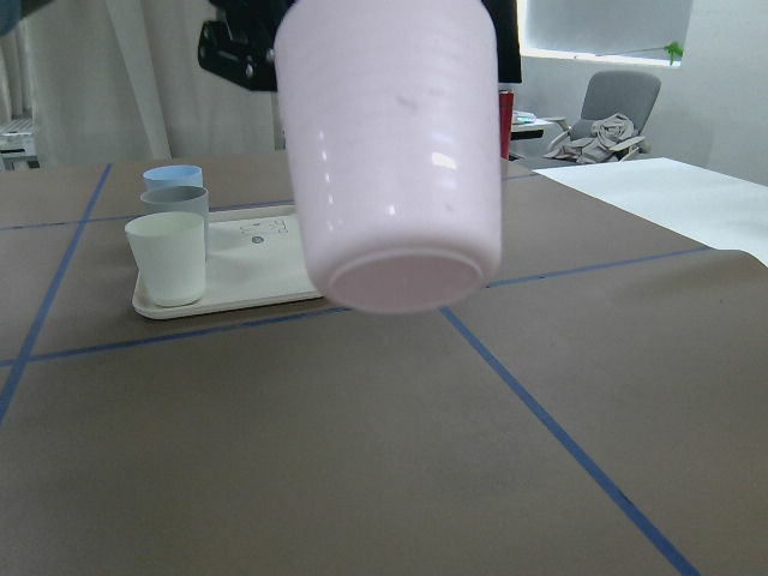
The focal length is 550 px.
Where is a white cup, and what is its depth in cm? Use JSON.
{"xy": [388, 84], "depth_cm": 17.7}
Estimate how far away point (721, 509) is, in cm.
34.0
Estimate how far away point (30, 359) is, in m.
0.50
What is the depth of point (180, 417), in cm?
42.4
